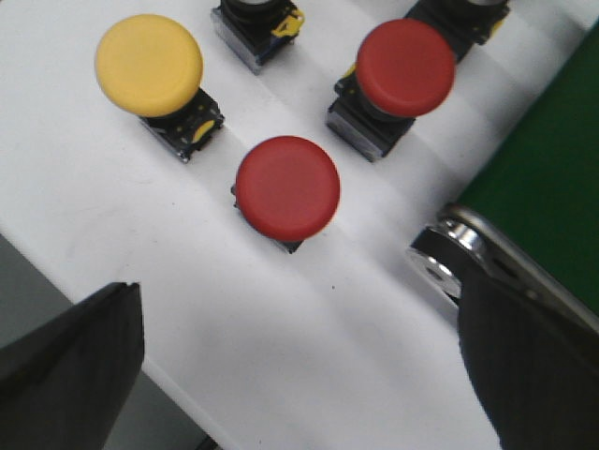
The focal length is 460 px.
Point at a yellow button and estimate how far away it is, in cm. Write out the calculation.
Location: (148, 58)
Opposite edges: (97, 48), (199, 82)
Apparent span = sqrt((199 - 97)**2 + (82 - 48)**2) = 108 px
Physical span ~ 3.7 cm
Depth = focal length * physical span / apparent span = 460 * 3.7 / 108 = 15.8 cm
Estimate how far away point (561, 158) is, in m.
0.179
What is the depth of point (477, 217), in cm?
17.1
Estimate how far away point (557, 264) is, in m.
0.172
